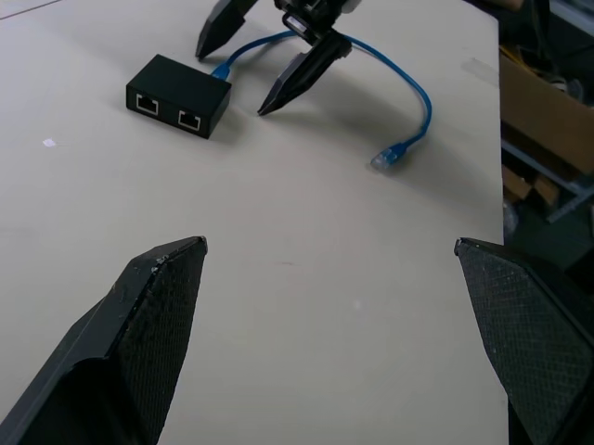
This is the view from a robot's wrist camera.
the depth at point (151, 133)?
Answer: 216 mm
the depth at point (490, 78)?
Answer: 432 mm
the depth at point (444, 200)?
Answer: 263 mm
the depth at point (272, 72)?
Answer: 290 mm
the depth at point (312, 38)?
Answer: 254 mm
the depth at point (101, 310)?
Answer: 65 mm
